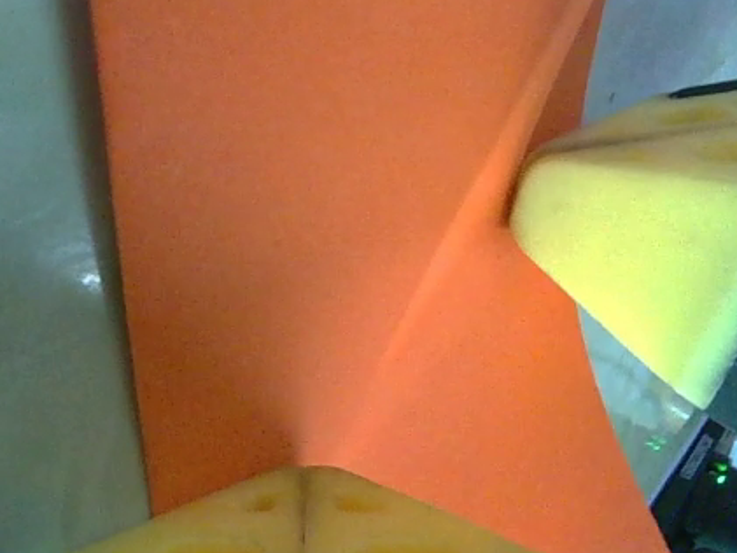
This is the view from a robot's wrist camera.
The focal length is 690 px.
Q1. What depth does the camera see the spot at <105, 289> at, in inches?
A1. About 2.3 inches from the camera.

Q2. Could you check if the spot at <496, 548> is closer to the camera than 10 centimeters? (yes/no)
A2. Yes.

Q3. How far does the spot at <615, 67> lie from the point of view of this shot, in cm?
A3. Approximately 13.7 centimeters.

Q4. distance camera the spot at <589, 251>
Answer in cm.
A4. 10.9 centimeters or so.

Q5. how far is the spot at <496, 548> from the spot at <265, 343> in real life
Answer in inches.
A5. They're about 1.3 inches apart.

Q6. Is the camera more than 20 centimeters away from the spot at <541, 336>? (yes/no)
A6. No.

